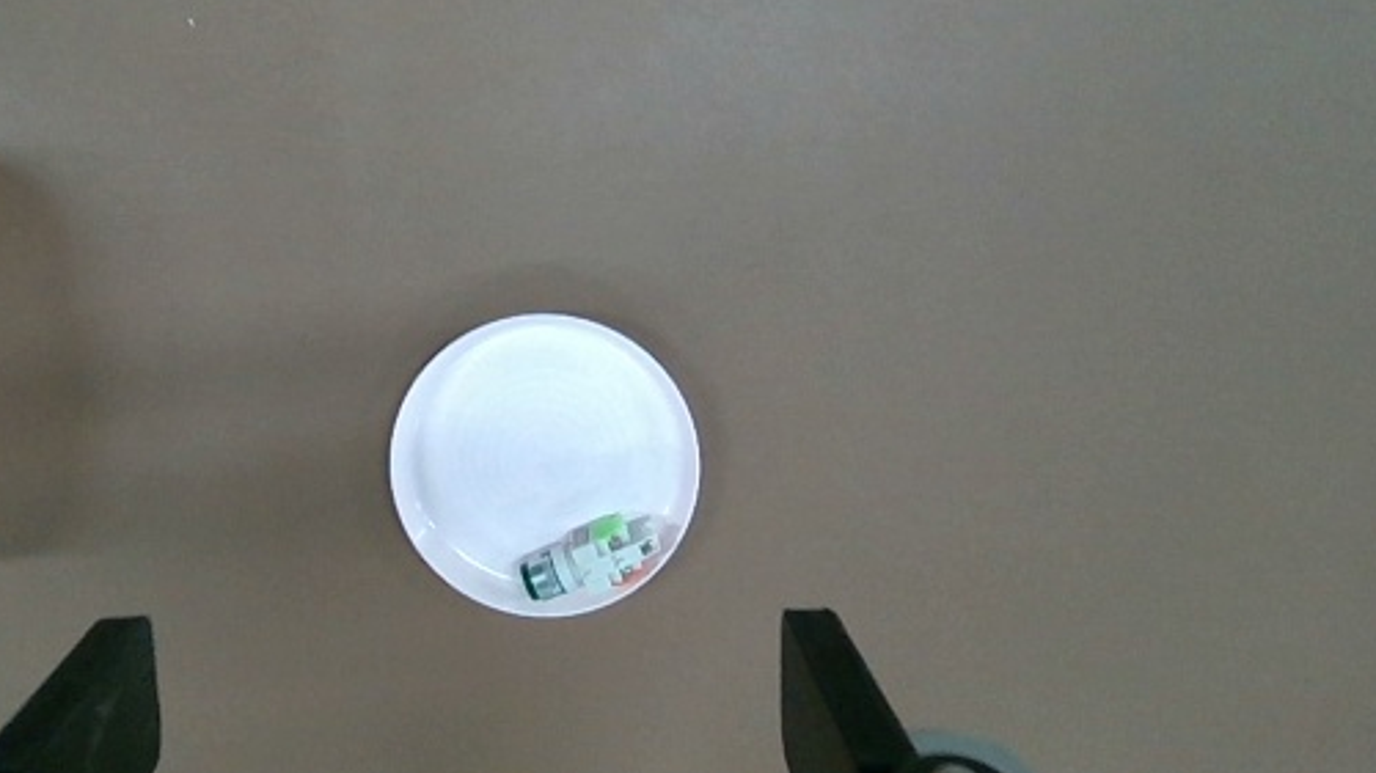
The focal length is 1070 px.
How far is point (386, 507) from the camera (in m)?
0.655
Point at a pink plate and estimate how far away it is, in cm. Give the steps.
Pixel: (507, 436)
Edges: (389, 466), (700, 466)
Size in pixels = 700 - 389 = 311 px
Physical size ≈ 18.6 cm
Distance from the camera = focal length * physical size / size in pixels = 1070 * 18.6 / 311 = 64.0 cm
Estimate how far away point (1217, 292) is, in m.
0.624
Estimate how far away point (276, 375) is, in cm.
65.2
